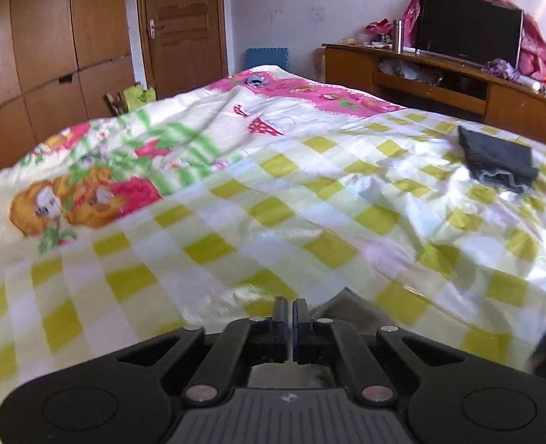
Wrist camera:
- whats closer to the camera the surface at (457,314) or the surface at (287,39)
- The surface at (457,314).
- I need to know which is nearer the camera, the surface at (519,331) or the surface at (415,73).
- The surface at (519,331).
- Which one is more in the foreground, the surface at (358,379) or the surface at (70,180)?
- The surface at (358,379).
